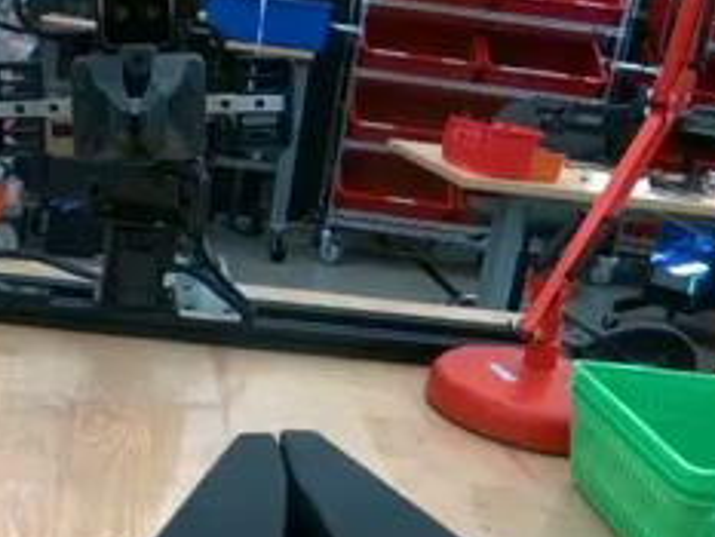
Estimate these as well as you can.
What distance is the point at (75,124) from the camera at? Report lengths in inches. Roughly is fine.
It's about 22 in away.

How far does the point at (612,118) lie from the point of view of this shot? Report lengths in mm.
Looks like 2922 mm.

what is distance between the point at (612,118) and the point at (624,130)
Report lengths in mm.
Close to 52 mm.

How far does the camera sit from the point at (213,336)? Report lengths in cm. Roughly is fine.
That's 74 cm.

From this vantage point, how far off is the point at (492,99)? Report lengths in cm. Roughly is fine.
Estimated at 368 cm.

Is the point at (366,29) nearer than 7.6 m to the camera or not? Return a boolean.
True

